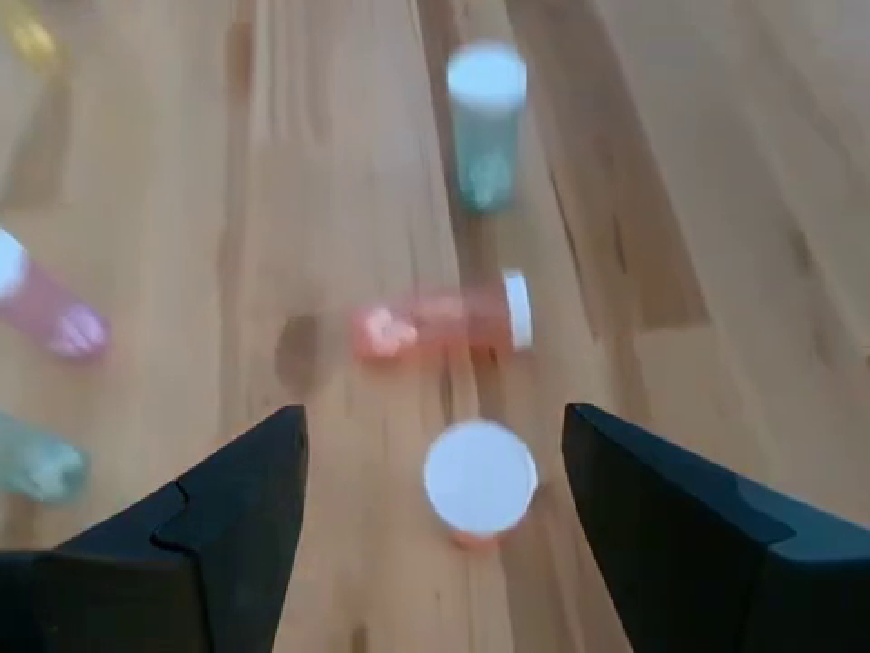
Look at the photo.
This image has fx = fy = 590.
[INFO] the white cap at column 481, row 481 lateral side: right
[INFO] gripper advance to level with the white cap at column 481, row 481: 2 cm
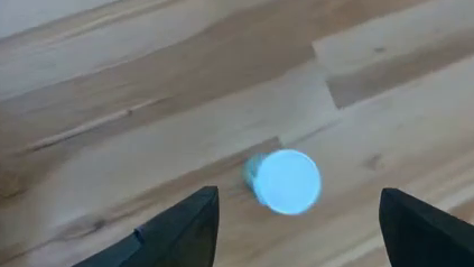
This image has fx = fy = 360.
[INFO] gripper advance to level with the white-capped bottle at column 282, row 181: 4 cm
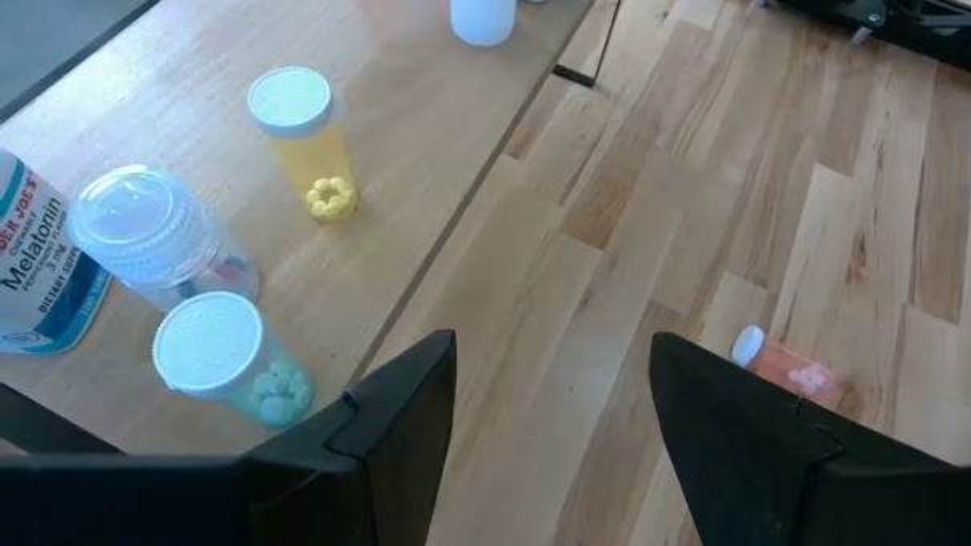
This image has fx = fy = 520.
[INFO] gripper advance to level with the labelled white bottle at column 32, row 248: 6 cm
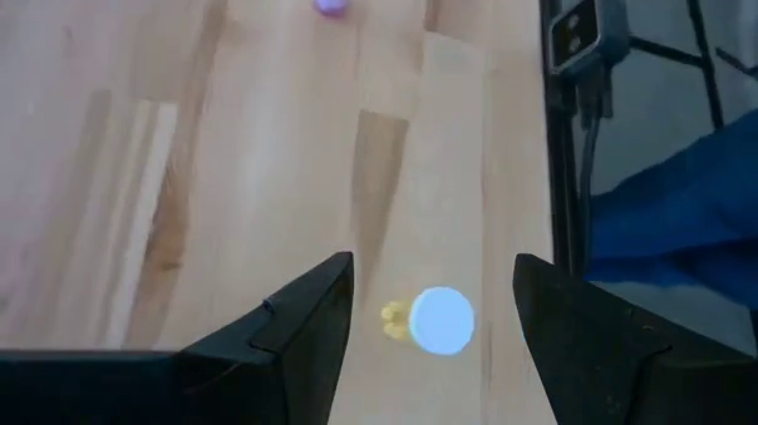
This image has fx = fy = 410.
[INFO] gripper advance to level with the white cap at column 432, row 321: 4 cm
